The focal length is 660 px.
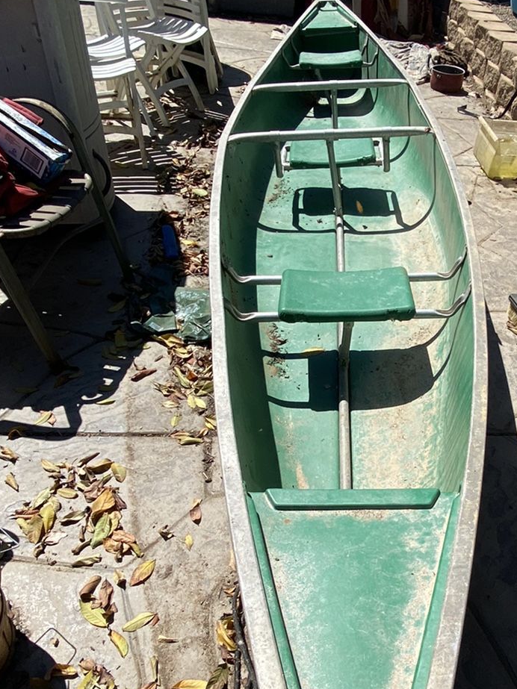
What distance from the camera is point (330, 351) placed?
3.60 metres

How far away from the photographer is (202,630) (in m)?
2.77

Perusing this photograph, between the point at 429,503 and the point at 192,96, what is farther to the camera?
the point at 192,96

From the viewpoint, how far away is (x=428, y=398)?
10.7 ft

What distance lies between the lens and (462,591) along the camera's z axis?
5.85 ft

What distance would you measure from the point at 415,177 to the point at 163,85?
135 inches

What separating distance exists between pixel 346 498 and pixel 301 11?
10874 mm

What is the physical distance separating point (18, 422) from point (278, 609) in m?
2.46

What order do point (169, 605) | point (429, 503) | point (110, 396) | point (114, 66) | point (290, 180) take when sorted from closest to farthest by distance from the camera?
1. point (429, 503)
2. point (169, 605)
3. point (110, 396)
4. point (290, 180)
5. point (114, 66)

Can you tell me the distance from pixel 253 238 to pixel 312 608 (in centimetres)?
315

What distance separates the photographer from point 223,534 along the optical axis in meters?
3.17

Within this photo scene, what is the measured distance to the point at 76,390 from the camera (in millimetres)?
4159

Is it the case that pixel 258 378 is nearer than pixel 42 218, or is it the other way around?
pixel 258 378

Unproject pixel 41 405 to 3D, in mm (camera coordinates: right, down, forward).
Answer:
(-1225, 386, 4052)

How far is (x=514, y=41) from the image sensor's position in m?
8.00

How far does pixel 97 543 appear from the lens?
125 inches

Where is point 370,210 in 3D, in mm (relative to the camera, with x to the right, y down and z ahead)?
(859, -971, 5014)

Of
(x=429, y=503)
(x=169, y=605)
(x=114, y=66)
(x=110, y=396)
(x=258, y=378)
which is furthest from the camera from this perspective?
(x=114, y=66)

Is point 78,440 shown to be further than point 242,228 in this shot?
No

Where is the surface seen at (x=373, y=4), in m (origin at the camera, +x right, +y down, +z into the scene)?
(1.68, -4.66, 9.75)

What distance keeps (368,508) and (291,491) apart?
11.6 inches

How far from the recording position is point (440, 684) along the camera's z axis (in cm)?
156

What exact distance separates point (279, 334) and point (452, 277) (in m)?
1.02
